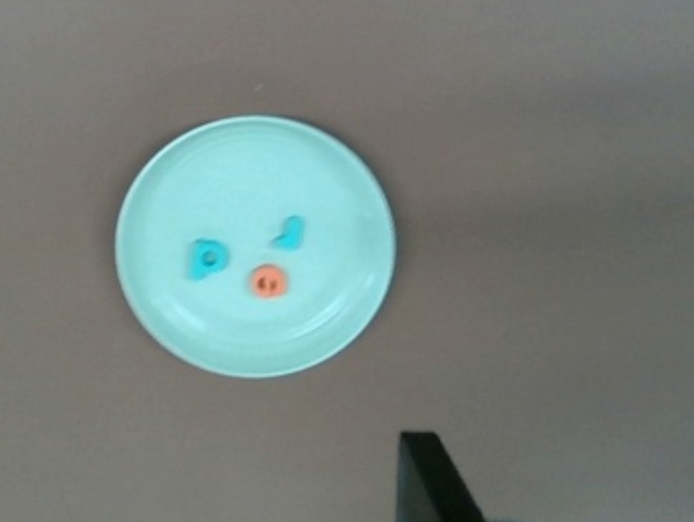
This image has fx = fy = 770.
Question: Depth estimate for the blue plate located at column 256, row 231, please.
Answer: 22.4 in

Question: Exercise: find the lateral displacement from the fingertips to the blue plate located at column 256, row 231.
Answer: right by 1.3 in

